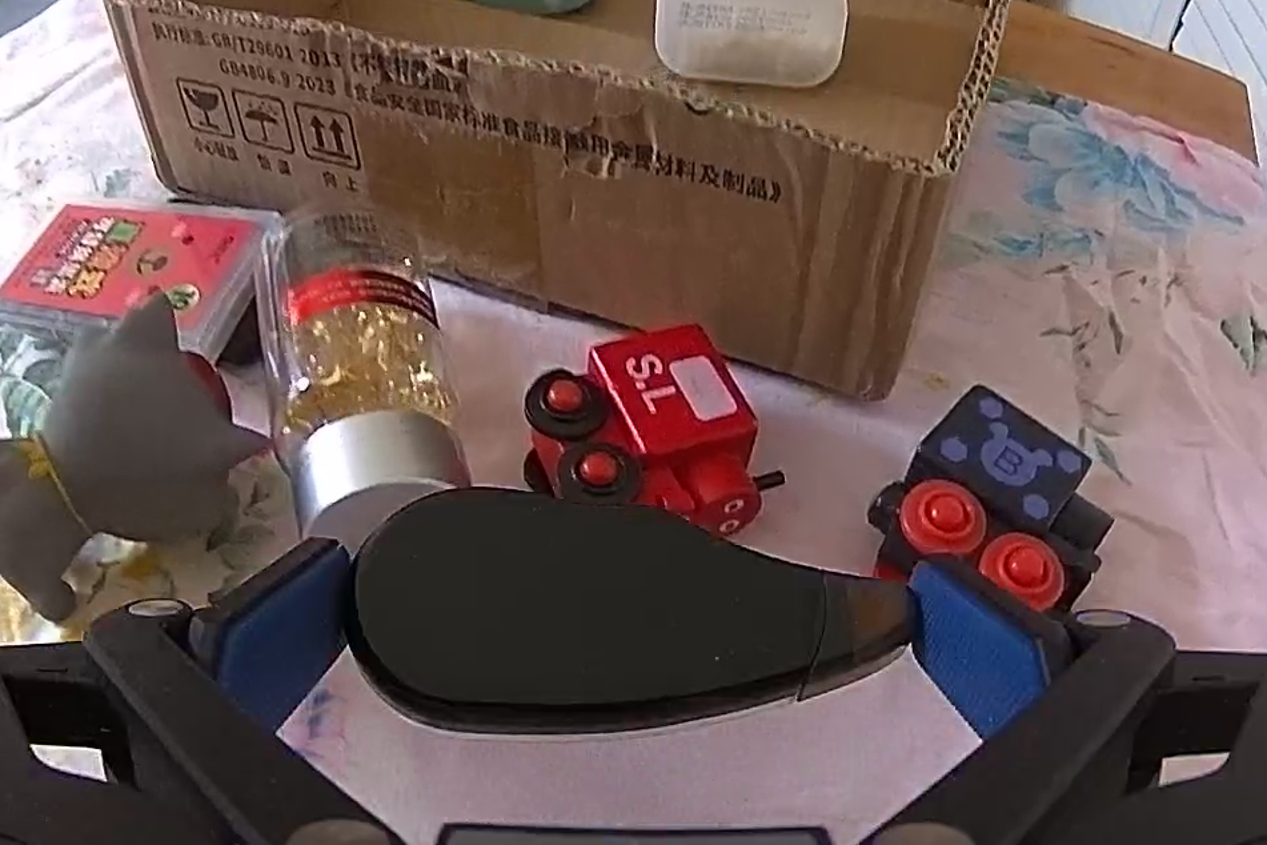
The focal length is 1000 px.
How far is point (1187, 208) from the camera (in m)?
0.32
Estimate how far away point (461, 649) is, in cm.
11.5
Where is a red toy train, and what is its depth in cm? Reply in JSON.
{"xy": [656, 423], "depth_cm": 22.0}
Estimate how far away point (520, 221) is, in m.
0.26
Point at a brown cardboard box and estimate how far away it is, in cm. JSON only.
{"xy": [308, 55], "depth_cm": 24.6}
